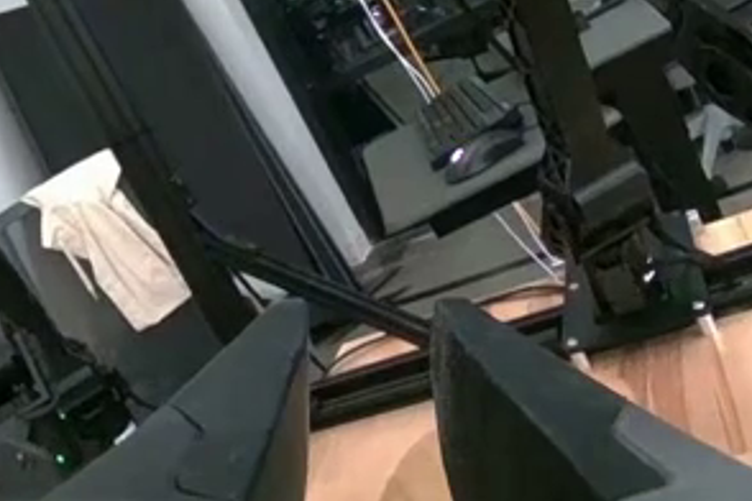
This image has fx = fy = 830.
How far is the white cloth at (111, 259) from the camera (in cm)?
204.5
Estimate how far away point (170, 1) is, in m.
3.55
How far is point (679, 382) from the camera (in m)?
0.63
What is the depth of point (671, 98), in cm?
112.7
